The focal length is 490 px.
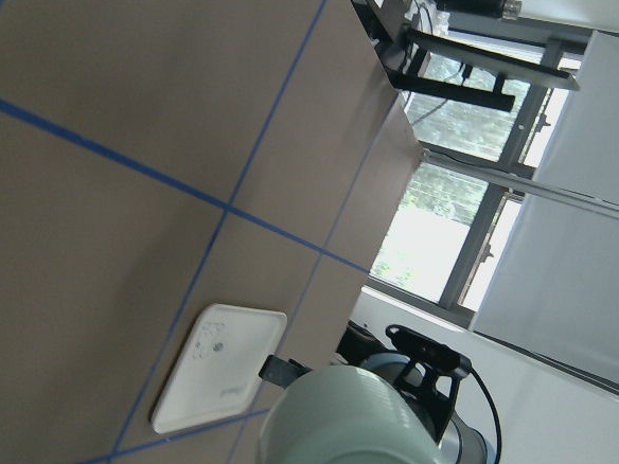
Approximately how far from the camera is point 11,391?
0.558 metres

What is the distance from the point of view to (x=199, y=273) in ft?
2.421

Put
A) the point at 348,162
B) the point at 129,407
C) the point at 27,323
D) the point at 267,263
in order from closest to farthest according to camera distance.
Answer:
the point at 27,323, the point at 129,407, the point at 267,263, the point at 348,162

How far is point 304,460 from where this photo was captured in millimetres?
216

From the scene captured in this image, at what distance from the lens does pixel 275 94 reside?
734mm

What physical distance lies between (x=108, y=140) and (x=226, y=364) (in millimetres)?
475

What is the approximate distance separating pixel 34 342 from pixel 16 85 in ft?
0.938

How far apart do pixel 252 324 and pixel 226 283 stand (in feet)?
0.439

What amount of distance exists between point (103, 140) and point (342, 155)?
52.4 centimetres

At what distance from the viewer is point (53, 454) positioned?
25.16 inches

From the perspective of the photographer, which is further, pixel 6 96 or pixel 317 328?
pixel 317 328

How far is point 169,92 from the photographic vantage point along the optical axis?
579 mm

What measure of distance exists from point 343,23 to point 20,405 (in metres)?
0.713

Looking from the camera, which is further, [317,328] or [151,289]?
[317,328]

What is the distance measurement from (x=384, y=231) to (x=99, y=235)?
818 millimetres

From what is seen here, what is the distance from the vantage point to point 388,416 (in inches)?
9.08

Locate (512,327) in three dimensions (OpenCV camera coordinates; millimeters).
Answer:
(1029, 487, 2470)

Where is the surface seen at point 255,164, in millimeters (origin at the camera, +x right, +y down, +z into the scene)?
(-82, -103, 754)

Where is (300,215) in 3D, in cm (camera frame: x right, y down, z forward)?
(-1.7, -3.0, 91.1)

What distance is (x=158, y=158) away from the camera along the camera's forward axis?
601 mm

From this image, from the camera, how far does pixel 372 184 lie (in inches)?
44.35

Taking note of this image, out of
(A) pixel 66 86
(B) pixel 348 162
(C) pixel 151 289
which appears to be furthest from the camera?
(B) pixel 348 162

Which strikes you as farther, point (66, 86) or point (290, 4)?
point (290, 4)
